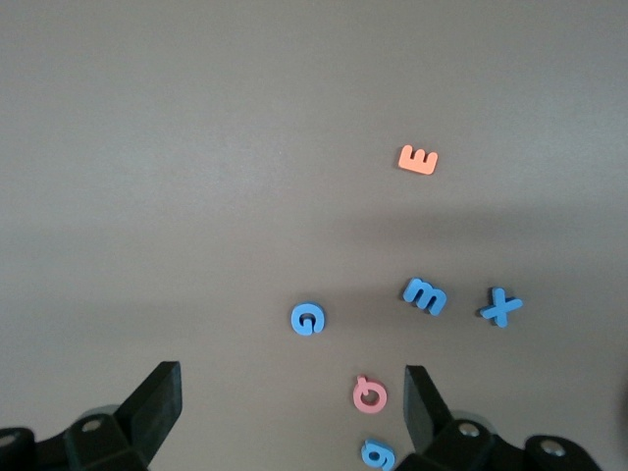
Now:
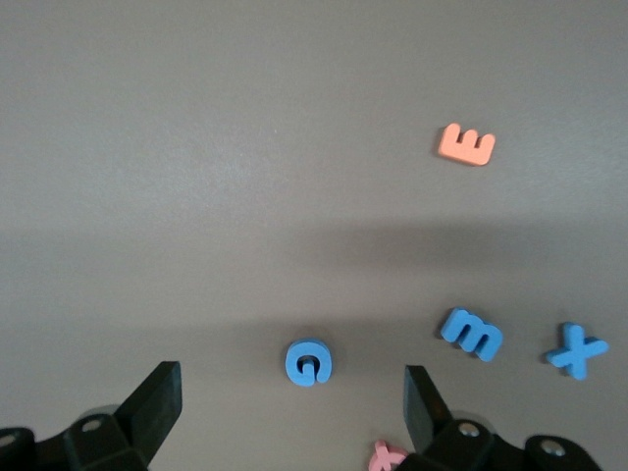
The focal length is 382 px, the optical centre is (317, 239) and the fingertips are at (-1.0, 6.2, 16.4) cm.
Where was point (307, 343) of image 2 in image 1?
[306, 305]
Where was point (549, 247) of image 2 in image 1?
[480, 232]
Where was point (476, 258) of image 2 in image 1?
[427, 241]
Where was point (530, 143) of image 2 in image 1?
[464, 157]
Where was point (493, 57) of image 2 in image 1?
[436, 95]
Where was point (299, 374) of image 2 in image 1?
[301, 327]
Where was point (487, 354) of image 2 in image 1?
[435, 310]
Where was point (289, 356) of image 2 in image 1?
[294, 314]
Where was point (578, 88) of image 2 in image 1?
[499, 116]
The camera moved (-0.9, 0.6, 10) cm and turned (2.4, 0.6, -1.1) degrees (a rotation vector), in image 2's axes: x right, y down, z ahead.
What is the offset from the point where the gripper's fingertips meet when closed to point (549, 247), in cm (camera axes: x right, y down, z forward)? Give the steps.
Same point in image 1: (480, 232)
Lens distortion: small
With the camera's turn undone = (480, 232) rotated by (-2.4, -0.6, 1.1) degrees = (475, 251)
Disparity in x = 475 - 549 = -74 px
Pixels from centre = 475 - 317 = 158 px
Depth = (focal length * move right - pixels from centre * move ahead) / disparity = (382 * (-0.9) - 158 * 10) / (-74) = (-343.8 - 1580) / (-74) = -1923.8 / (-74) = 26.0 cm
Right of the camera ~ 16.1 cm
Down from the camera ~ 0.6 cm
From the fingertips = (right, down, depth) - fingertips = (16.1, 0.6, 26.0) - (-1.0, 6.2, 16.4) = (17.1, -5.6, 9.6) cm
Would the fingertips close on that exact spot? no
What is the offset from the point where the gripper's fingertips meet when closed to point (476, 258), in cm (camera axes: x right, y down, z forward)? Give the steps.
Same point in image 1: (427, 241)
Lens distortion: small
With the camera's turn undone = (427, 241) rotated by (-2.4, -0.6, 1.1) degrees = (423, 259)
Disparity in x = 423 - 476 = -53 px
Pixels from centre = 423 - 317 = 106 px
Depth = (focal length * move right - pixels from centre * move ahead) / disparity = (382 * (-0.9) - 106 * 10) / (-53) = (-343.8 - 1060) / (-53) = -1403.8 / (-53) = 26.5 cm
Right of the camera = (x - centre x) * depth / focal length = (476 - 317) * 26.5 / 382 = 11.0 cm
Down from the camera = (y - centre y) * depth / focal length = (258 - 239) * 26.5 / 382 = 1.3 cm
From the fingertips = (right, down, depth) - fingertips = (11.0, 1.3, 26.5) - (-1.0, 6.2, 16.4) = (12.0, -4.9, 10.1) cm
Would the fingertips close on that exact spot? no
